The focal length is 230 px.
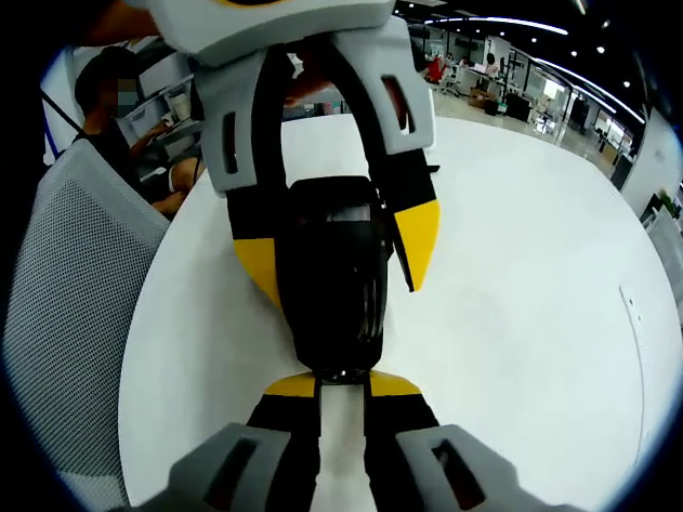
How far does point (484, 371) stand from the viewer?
11.0 cm

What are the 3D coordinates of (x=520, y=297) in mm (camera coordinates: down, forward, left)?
(31, 138, -141)

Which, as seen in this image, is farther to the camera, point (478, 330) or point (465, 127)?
point (465, 127)

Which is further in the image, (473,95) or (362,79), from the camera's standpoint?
(473,95)

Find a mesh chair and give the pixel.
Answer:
[70,267]

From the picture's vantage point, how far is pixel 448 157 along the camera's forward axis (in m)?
0.267

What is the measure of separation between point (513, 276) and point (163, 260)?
329mm

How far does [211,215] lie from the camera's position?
0.718 ft

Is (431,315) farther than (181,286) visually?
No

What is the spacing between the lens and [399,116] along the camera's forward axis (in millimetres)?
78

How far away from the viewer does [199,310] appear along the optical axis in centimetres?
15.0

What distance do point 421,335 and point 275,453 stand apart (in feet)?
0.366

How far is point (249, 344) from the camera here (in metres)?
0.133

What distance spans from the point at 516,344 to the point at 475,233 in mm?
104

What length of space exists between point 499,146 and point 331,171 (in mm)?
323

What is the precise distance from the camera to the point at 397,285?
0.506 feet

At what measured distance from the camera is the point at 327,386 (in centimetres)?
11.5

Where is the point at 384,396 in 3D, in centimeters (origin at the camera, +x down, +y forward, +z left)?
(5.5, 7.6, -1.7)

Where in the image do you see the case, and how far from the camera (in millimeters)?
[336,289], 83 millimeters
